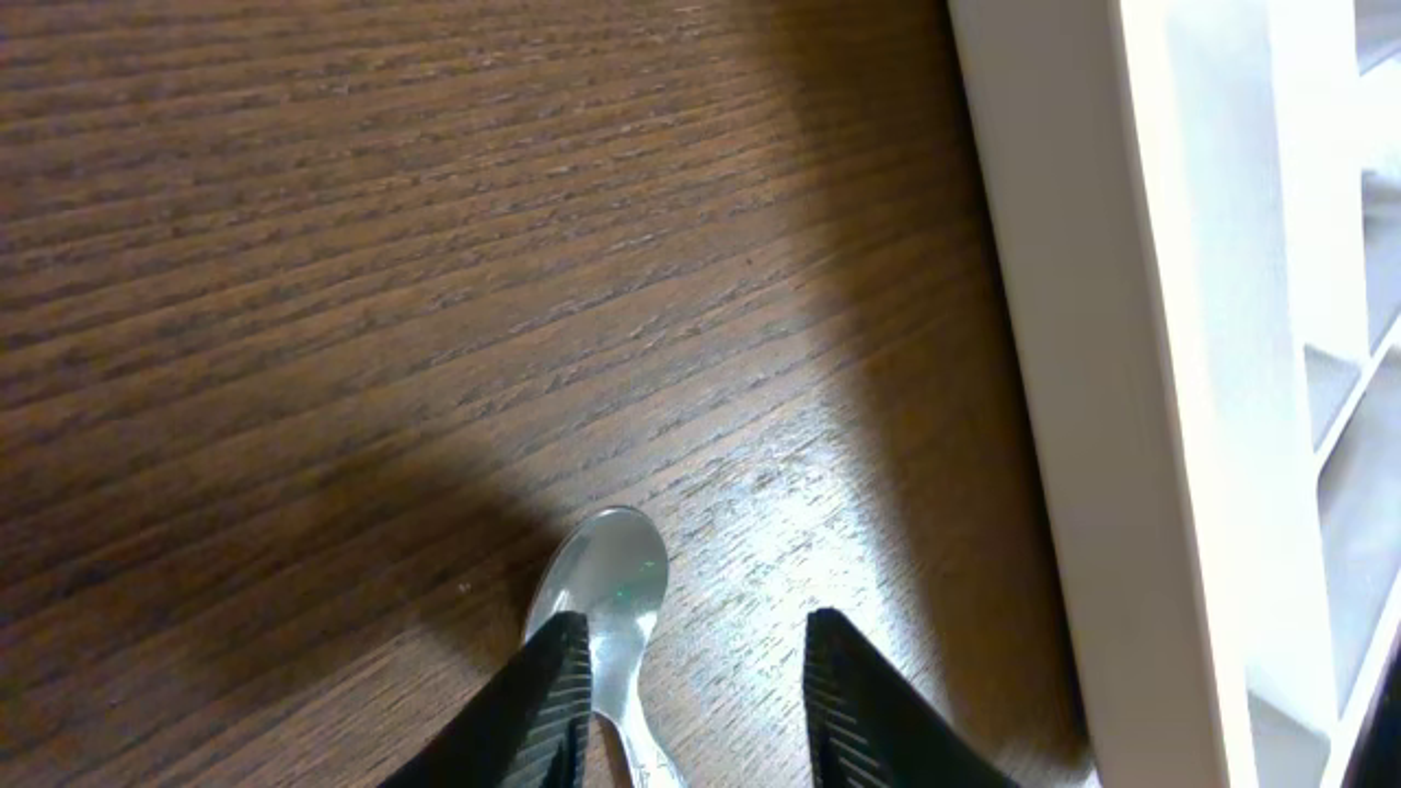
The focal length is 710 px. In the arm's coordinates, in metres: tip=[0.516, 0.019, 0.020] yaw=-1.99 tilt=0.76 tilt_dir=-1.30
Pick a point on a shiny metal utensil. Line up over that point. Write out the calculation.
Shiny metal utensil: pixel (605, 576)
Spot straight below the gripper: (605, 601)
Error right in the picture ≈ 0.000 m
Error up in the picture ≈ 0.003 m
Picture right, in the arm's axes = (cos(yaw), sin(yaw)) = (cos(-1.99), sin(-1.99)) = (-0.407, -0.913)
Picture up, in the arm's axes = (-sin(yaw), cos(yaw)) = (0.913, -0.407)
Move = error right · picture right + error up · picture up = 0.000 · (-0.407, -0.913) + 0.003 · (0.913, -0.407) = (0.003, -0.001) m
New position = tip + move = (0.516, 0.019) + (0.003, -0.001) = (0.519, 0.018) m
Distance to move = √(0.003² + (-0.001)²) = 0.003 m
Lined up already (within 0.02 m)? 0.003 < 0.02, so yes
